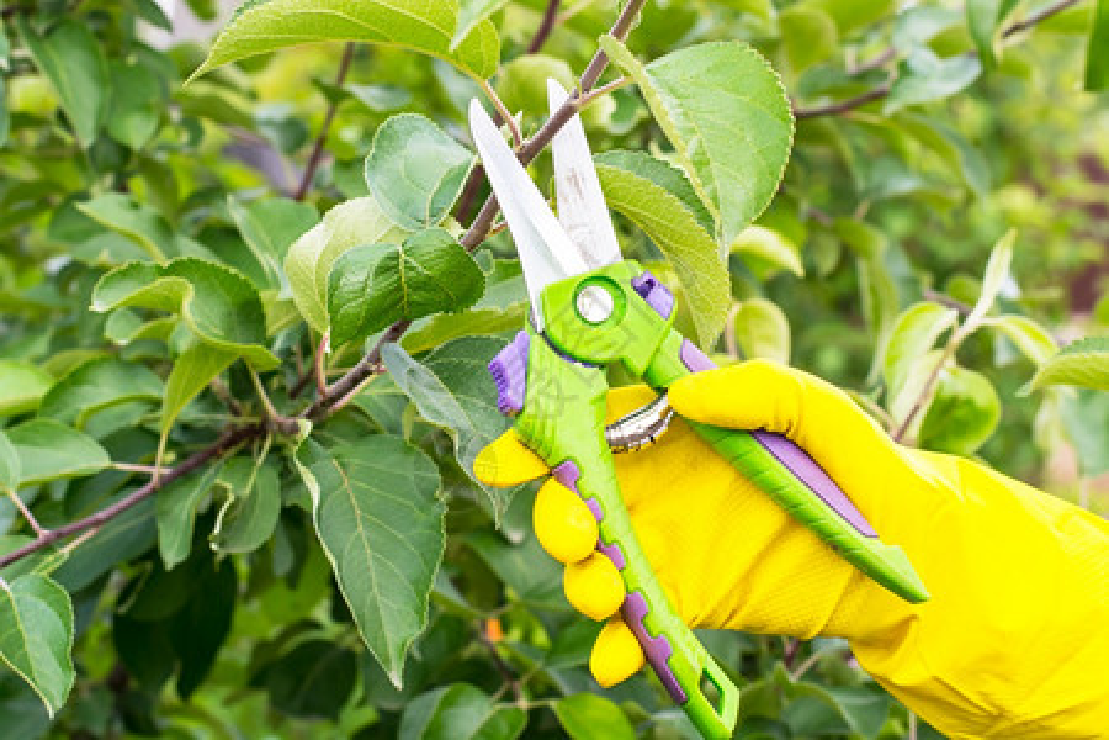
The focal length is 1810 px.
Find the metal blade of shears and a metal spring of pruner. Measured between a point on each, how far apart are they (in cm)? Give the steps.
Metal blade of shears: pixel (526, 213), depth ≈ 55.6 cm
Metal spring of pruner: pixel (639, 427), depth ≈ 56.1 cm
Gap across the image ≈ 7.5 cm
Depth gap = 56.1 - 55.6 = 0.5 cm
Total distance = √(gap across the image² + depth gap²) = √(7.5² + 0.5²) = 7.5 cm
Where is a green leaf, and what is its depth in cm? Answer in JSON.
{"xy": [378, 536], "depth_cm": 63.2}
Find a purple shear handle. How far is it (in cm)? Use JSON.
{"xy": [632, 600], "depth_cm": 53.6}
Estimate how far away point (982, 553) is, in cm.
57.4
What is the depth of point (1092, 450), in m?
0.81
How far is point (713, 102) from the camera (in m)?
0.53
